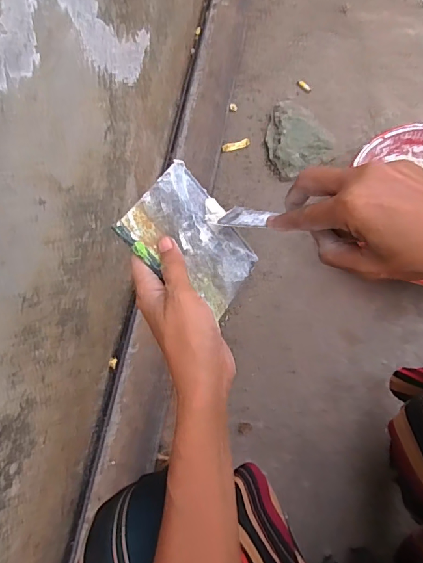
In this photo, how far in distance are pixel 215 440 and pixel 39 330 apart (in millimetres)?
183

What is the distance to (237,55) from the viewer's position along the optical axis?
31.54 inches

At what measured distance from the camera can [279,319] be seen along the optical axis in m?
0.679

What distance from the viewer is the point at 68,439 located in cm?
49.6

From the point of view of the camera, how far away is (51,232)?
0.363 metres

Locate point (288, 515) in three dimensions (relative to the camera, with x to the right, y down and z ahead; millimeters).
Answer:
(112, 339, 624)

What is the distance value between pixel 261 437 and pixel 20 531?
1.159 ft

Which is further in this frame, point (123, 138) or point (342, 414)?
point (342, 414)

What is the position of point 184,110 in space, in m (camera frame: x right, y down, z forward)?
(-0.045, -0.289, 0.727)

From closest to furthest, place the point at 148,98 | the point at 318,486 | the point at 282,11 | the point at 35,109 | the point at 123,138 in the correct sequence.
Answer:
1. the point at 35,109
2. the point at 123,138
3. the point at 148,98
4. the point at 318,486
5. the point at 282,11

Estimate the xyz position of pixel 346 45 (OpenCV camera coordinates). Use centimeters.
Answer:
(27.1, -47.4, 86.7)

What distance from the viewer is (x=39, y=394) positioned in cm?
39.8

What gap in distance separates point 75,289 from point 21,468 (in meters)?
0.170

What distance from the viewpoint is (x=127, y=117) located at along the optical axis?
500 mm

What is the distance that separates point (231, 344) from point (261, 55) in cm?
58.1

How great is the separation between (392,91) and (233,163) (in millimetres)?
338

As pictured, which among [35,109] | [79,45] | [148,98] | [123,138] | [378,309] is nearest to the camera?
[35,109]

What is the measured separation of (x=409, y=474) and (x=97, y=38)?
53.9 cm

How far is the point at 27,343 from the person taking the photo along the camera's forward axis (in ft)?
1.178

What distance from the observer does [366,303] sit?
2.293 ft

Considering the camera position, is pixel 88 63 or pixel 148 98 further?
pixel 148 98

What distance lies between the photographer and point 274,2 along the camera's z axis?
894 mm

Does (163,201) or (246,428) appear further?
(246,428)
